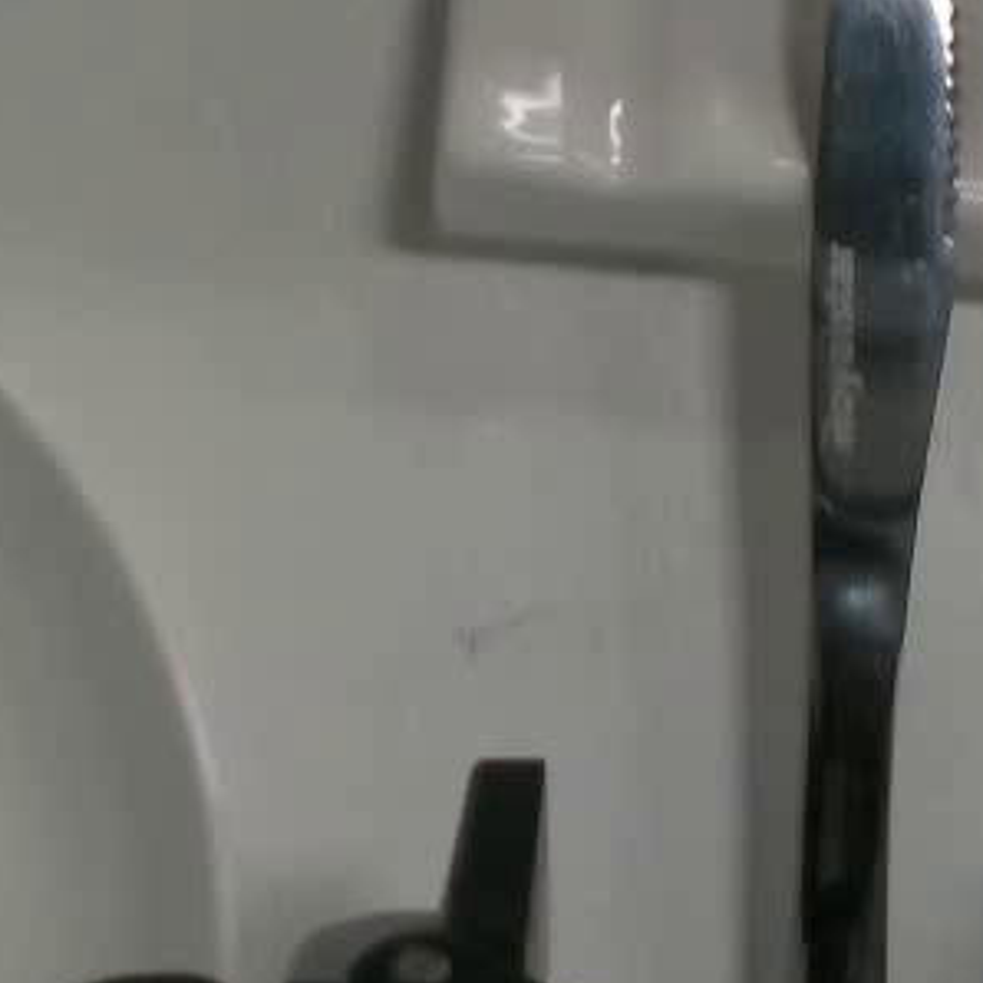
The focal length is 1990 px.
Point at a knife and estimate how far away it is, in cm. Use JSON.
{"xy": [885, 146], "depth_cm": 23.8}
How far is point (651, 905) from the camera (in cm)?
24.2
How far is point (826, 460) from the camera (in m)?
0.24
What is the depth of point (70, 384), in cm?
24.8
